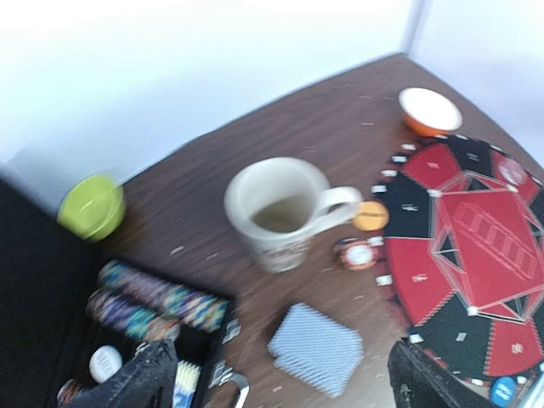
In this picture, the black case at (49,339) is left of the gripper or right?
Answer: left
Using the camera on my hand, how far up or down is the black case at (49,339) from where I point? Give it in mm.
Answer: down by 180 mm
How far left or right should I steer the arm to line up with the orange disc at (372,217)? Give it in mm.
Answer: right by 133 mm
How far forward until the jaws are level with the black case at (49,339)? Give it in mm.
Answer: 105 mm
